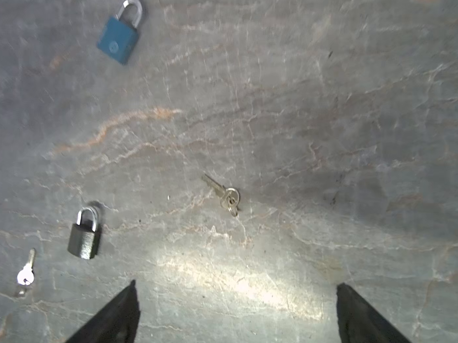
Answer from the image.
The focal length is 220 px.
Operator: Exercise: find the lateral displacement from the fingertips to the blue padlock at x=118, y=38. Give it in cm. No need to be exact.
Robot: It comes to 12 cm to the left.
Operator: If we only count the gripper's forward direction, how far is the black padlock at x=85, y=233 from the fingertips, in cm? No need to be exact.
Robot: About 12 cm, forward only.
Operator: how far from the silver key at x=228, y=193 are the gripper tips right now
Give it in cm. No need to be exact.
Robot: It's 12 cm.
